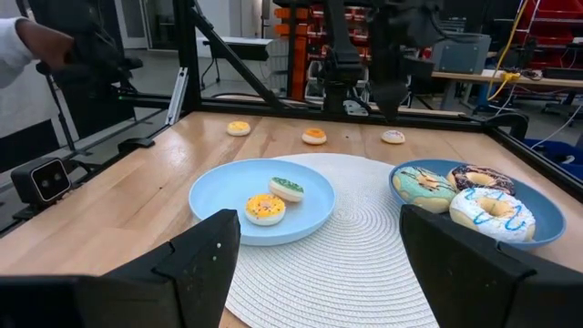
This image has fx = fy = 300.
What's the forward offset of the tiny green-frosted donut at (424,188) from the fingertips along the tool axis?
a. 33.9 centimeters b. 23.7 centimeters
b.

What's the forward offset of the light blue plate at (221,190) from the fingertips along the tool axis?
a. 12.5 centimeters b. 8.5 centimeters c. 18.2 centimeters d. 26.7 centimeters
d.

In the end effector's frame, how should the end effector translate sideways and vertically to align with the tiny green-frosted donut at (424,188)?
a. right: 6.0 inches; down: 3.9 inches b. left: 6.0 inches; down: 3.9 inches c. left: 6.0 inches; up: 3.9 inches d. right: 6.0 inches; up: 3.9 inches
a.

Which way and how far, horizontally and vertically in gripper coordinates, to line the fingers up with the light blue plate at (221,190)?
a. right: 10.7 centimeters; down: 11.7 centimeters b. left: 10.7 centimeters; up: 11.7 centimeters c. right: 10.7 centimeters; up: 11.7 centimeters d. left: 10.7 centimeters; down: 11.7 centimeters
d.

